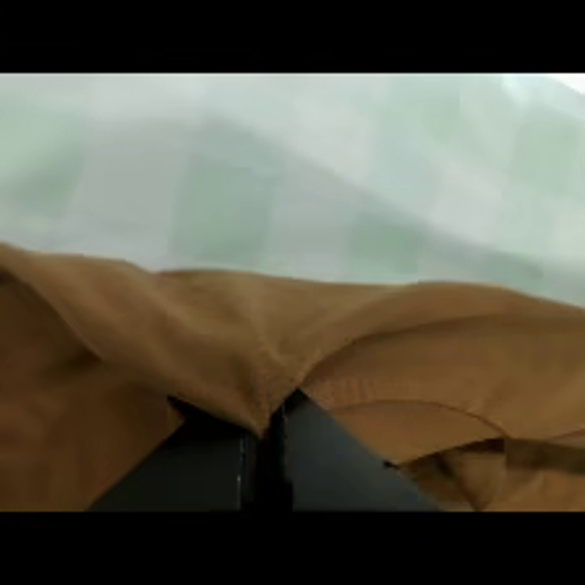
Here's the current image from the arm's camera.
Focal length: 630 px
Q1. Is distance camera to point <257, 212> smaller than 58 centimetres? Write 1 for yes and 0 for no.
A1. 1

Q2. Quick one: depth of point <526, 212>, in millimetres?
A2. 307 millimetres

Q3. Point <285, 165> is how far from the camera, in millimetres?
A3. 254 millimetres

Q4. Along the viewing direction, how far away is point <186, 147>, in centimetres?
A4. 23.7 centimetres

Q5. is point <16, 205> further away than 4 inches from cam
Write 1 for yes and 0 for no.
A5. 1

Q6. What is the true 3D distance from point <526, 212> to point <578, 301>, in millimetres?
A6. 59 millimetres

